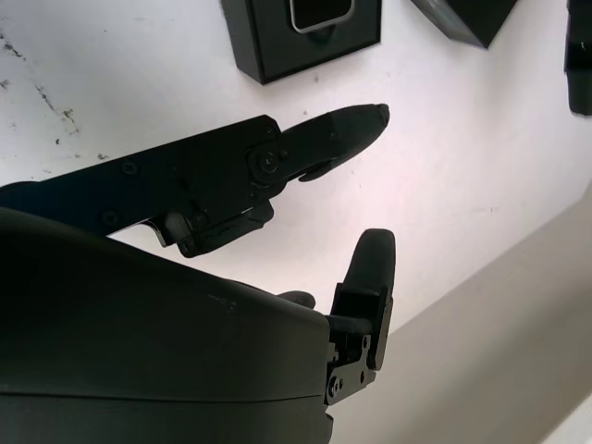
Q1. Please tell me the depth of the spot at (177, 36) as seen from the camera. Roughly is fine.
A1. The depth is 21 cm.

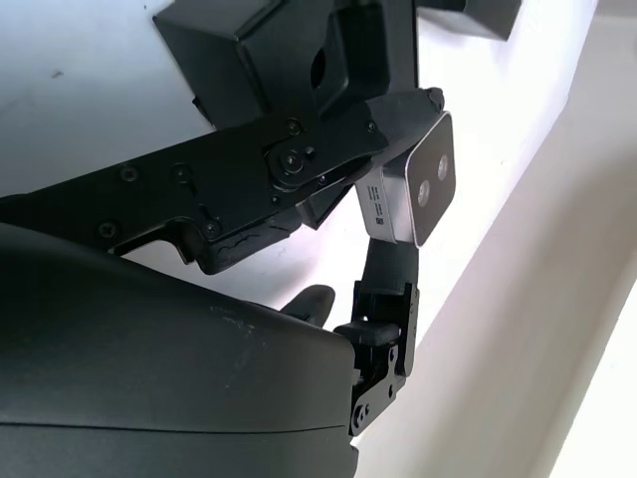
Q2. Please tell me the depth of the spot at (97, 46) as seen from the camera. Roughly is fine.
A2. The depth is 11 cm.

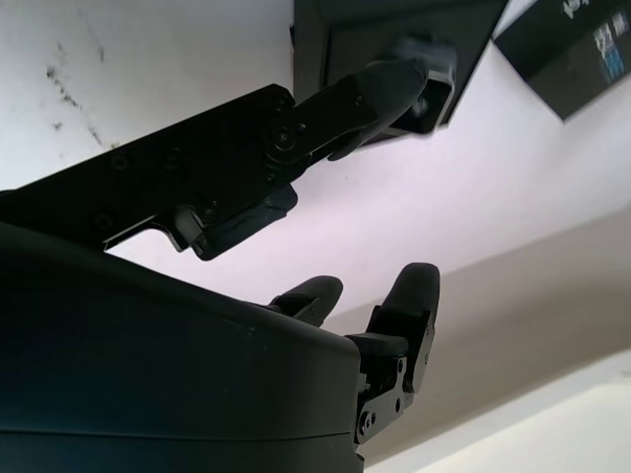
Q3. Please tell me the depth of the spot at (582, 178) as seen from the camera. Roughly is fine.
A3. The depth is 59 cm.

